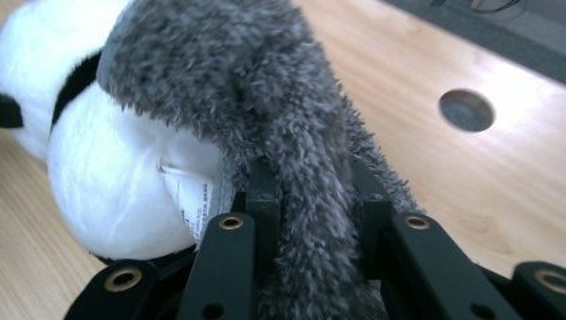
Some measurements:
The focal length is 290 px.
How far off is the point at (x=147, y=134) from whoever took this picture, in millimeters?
approximately 114 mm
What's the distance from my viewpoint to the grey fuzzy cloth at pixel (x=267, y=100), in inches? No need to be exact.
approximately 3 in
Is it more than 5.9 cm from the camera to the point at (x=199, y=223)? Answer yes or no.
yes
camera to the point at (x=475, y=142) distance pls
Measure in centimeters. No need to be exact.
approximately 25 cm
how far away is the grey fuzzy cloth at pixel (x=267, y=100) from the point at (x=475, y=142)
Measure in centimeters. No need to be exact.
approximately 24 cm
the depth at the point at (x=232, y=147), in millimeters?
approximately 94 mm
